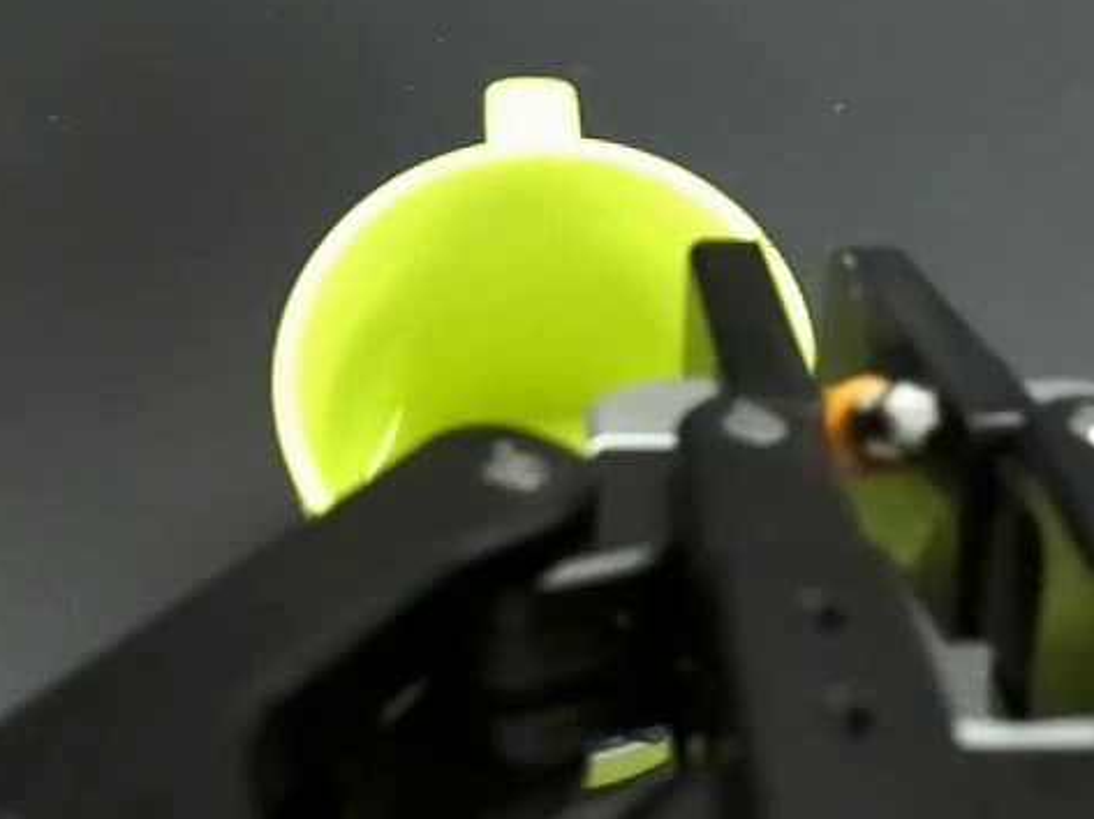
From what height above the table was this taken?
13.1 inches.
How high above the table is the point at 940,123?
0.0 inches.
